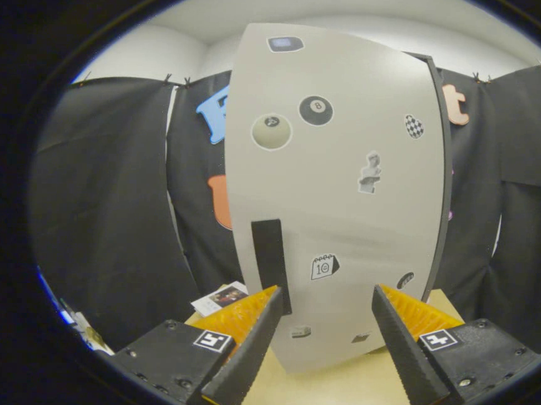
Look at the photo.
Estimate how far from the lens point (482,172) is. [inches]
~22.7 inches
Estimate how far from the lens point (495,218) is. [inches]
~21.6 inches
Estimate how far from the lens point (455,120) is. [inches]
~23.9 inches
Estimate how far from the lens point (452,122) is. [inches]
~24.3 inches
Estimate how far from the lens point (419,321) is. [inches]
~2.7 inches
